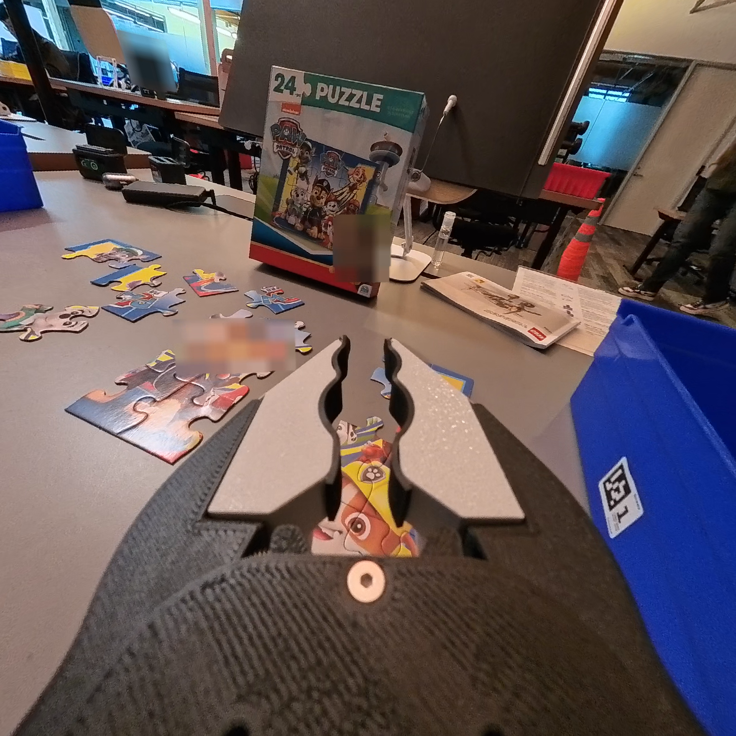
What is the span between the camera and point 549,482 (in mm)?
71

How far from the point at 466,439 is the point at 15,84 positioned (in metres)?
4.750

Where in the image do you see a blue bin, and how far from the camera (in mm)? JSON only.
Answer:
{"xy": [669, 438], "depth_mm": 153}

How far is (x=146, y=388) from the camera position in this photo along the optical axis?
0.232 m

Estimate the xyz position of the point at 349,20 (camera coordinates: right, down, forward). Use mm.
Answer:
(-23, -429, 382)

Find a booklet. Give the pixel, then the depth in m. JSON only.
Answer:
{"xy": [506, 307], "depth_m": 0.442}

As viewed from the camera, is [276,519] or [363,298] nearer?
[276,519]

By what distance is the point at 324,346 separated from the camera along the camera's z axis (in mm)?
312

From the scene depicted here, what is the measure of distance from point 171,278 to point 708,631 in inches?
19.12

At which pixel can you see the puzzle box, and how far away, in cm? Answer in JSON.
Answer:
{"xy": [334, 171], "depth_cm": 35.8}

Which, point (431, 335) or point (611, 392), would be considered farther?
point (431, 335)

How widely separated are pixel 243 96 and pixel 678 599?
25.64 inches

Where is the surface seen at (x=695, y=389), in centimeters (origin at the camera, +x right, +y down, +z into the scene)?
(27.5, 1.8, 25.9)

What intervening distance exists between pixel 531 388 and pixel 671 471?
168 millimetres

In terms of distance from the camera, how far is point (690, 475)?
0.134 meters

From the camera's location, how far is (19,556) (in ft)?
0.469

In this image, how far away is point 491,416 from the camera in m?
0.089

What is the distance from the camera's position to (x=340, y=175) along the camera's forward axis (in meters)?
0.358

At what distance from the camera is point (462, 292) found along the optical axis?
467 mm

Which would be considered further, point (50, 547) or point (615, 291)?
point (615, 291)
